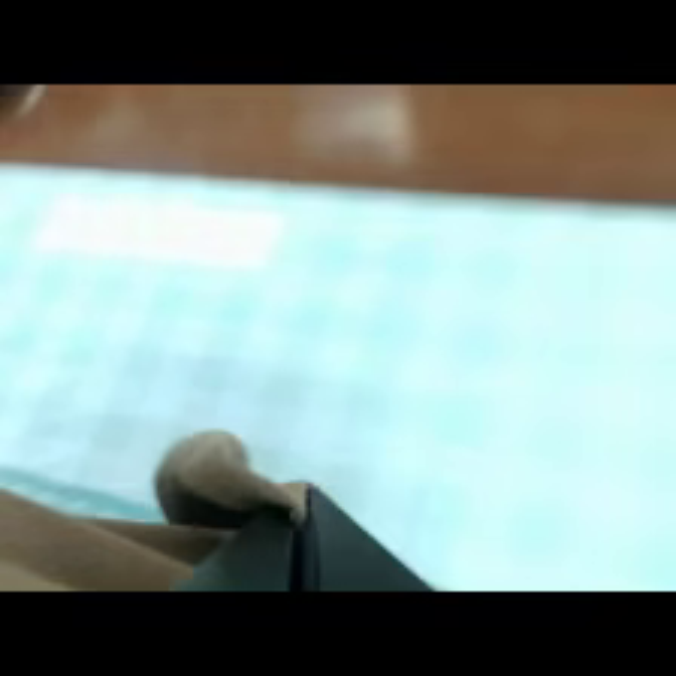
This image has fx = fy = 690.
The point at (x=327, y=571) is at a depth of 151 mm.
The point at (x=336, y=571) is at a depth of 145 mm.
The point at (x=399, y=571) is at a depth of 139 mm.
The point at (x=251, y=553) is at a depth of 149 mm.
